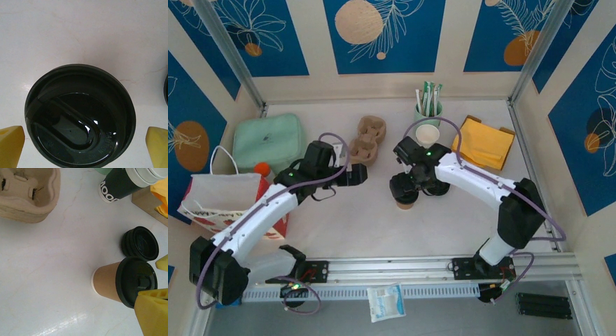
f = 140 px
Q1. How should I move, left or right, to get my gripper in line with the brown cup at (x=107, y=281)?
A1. Right.

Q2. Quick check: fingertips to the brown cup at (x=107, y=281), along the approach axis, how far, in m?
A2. About 0.129 meters.

